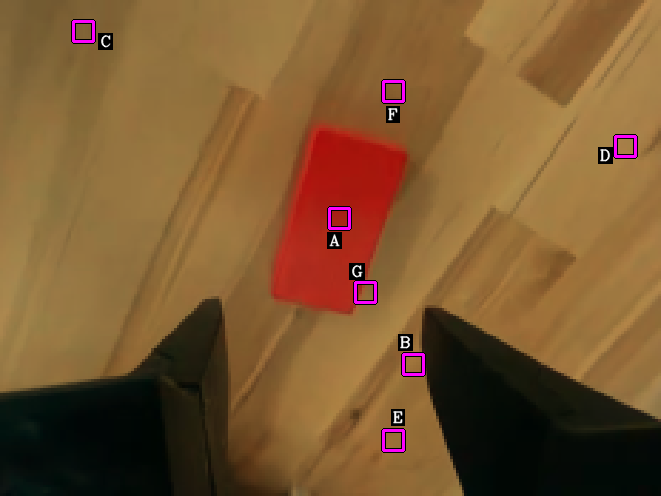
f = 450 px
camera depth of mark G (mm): 175
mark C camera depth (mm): 130
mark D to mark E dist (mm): 154
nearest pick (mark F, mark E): mark F
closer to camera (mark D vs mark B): mark D
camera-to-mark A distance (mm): 146
